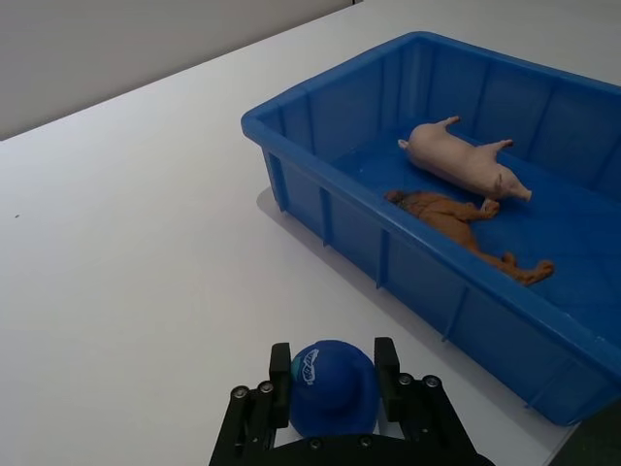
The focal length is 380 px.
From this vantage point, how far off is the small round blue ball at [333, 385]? About 15.6 centimeters.
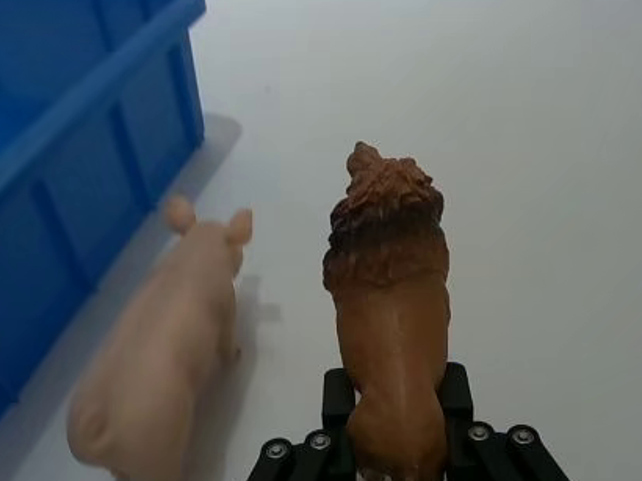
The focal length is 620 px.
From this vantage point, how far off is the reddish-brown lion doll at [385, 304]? About 15.3 centimeters.
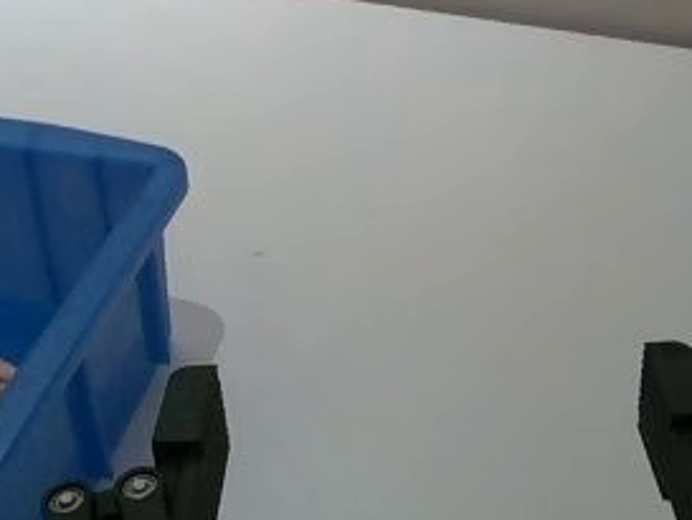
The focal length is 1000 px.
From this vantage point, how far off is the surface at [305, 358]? About 35.1 centimeters.
